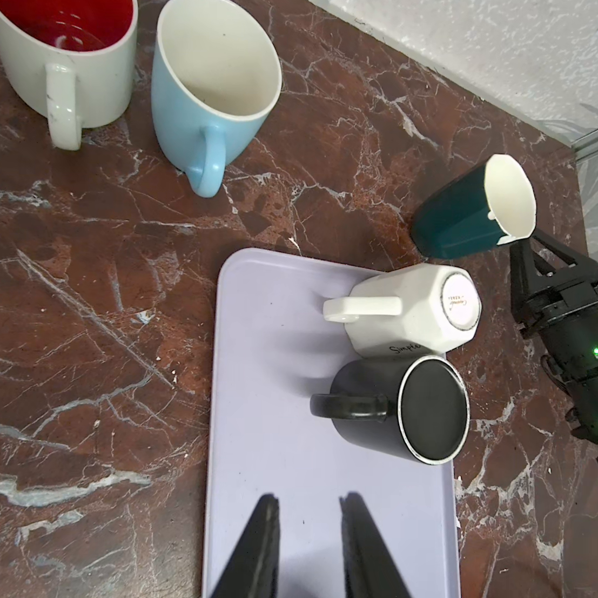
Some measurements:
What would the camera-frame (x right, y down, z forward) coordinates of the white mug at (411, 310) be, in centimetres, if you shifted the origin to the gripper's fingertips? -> (8.4, -4.9, 20.6)
